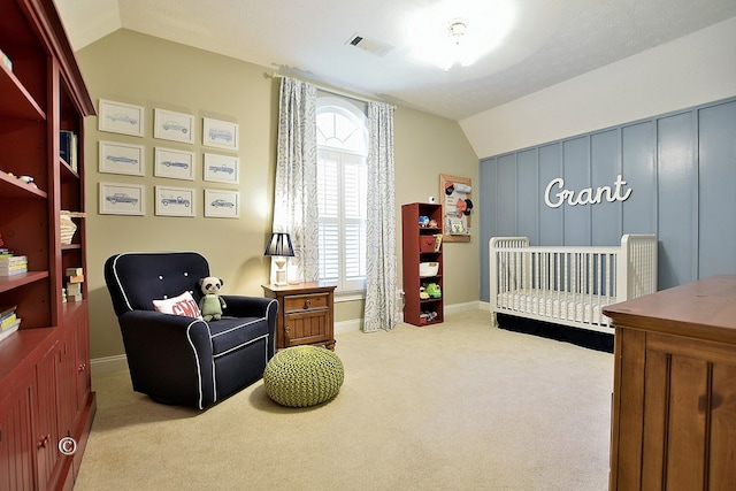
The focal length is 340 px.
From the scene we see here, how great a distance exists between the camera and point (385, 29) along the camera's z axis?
2691 millimetres

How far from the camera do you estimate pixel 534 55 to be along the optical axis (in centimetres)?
310

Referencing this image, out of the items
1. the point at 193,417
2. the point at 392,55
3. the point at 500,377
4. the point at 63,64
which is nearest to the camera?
the point at 63,64

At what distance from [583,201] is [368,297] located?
107 inches

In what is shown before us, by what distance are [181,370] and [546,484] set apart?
1906 mm

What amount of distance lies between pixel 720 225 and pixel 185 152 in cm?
473

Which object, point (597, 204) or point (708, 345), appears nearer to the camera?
point (708, 345)

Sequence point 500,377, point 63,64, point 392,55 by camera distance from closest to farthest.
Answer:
1. point 63,64
2. point 500,377
3. point 392,55

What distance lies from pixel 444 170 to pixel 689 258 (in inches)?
106

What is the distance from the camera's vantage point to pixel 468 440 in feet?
5.61

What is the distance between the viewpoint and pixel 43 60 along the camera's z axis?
4.60ft

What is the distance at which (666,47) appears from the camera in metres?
2.95

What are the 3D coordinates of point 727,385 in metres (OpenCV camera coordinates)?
(0.75, 0.29, 0.72)

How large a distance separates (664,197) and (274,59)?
3998 millimetres

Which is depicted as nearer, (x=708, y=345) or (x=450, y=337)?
(x=708, y=345)

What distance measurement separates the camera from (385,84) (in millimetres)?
3662

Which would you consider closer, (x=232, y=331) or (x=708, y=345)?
(x=708, y=345)

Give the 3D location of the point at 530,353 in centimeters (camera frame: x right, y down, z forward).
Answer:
(144, 96, 304)

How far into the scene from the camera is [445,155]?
468 centimetres

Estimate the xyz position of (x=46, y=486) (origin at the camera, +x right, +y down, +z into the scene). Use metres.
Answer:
(-1.09, 0.82, 1.16)

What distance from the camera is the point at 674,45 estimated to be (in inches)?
115

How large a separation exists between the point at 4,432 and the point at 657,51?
4615mm

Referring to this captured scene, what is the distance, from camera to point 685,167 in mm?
3266
